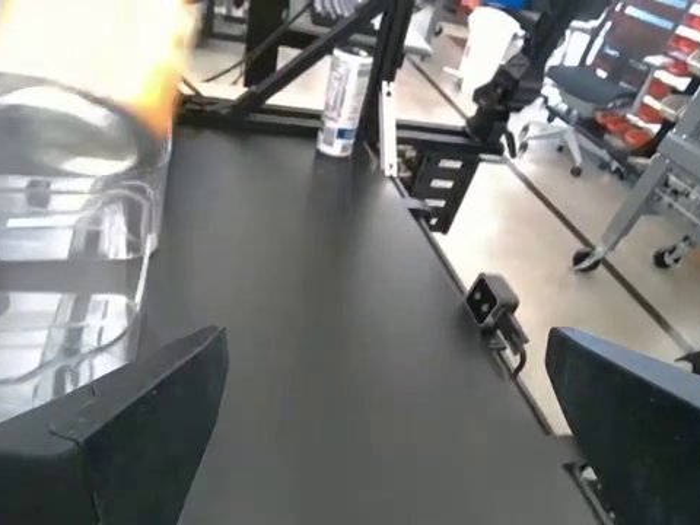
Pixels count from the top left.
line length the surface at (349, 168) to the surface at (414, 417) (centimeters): 42.5
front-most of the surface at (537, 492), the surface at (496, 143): surface at (537, 492)
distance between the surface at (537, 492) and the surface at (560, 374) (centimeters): 32.6
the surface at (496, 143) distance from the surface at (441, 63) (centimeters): 396.1
